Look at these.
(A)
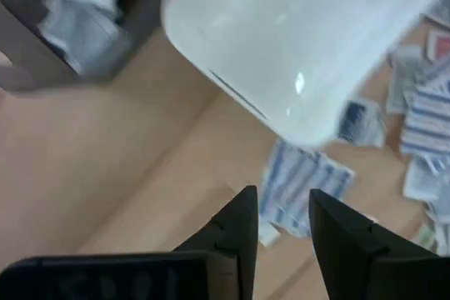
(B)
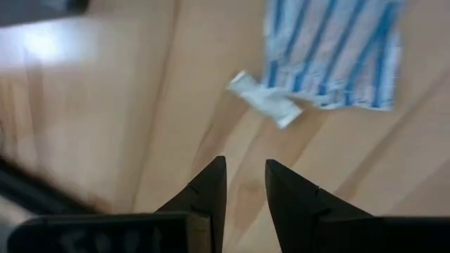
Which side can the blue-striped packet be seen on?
right
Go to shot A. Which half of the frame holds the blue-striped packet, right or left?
right
